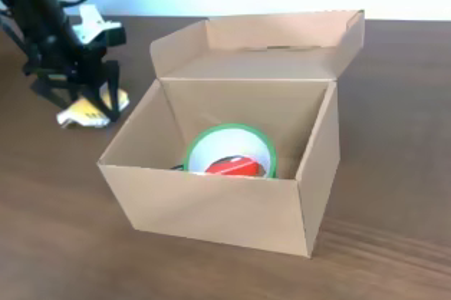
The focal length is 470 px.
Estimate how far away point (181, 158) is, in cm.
56.3
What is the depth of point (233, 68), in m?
0.50
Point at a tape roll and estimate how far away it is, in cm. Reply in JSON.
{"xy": [226, 141], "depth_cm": 46.9}
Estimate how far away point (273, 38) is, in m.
0.55
